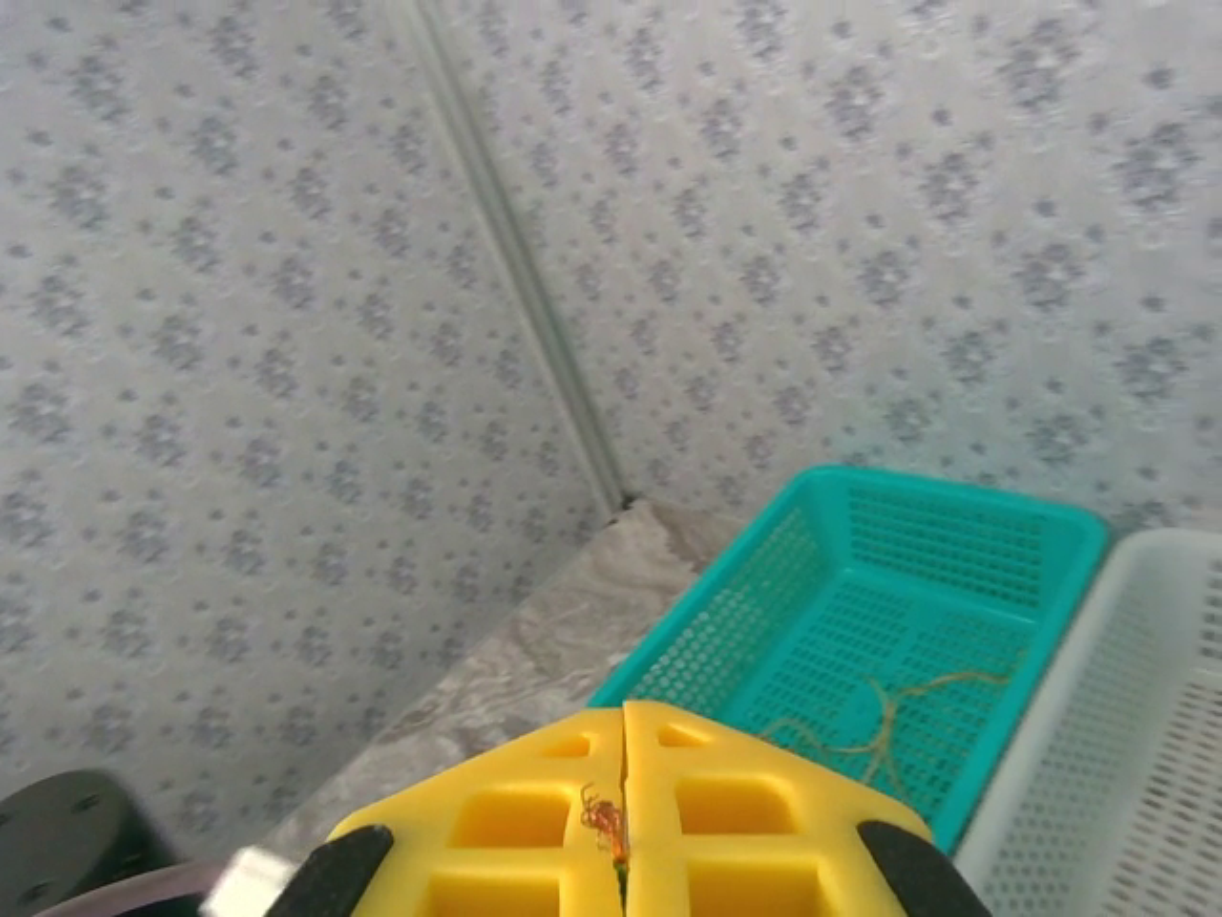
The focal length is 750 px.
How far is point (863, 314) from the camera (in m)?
0.598
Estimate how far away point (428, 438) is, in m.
0.826
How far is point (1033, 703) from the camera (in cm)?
44.4
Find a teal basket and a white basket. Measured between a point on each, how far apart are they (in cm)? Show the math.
Teal basket: pixel (875, 581), depth ≈ 70.3 cm
White basket: pixel (1096, 820), depth ≈ 45.9 cm
Gap across the image ≈ 12.2 cm
Depth gap = 70.3 - 45.9 = 24.4 cm
Distance = sqrt(gap across the image^2 + depth gap^2) = sqrt(12.2^2 + 24.4^2) = 27.3 cm
